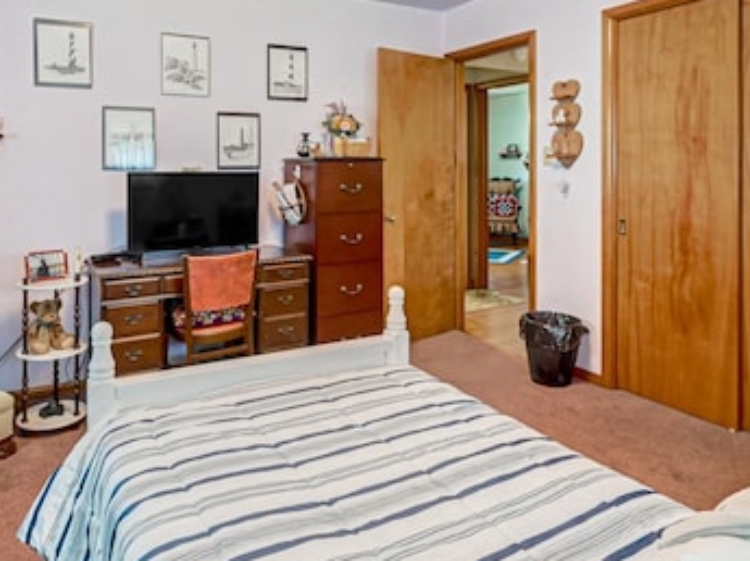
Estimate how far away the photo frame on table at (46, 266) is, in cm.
312.9
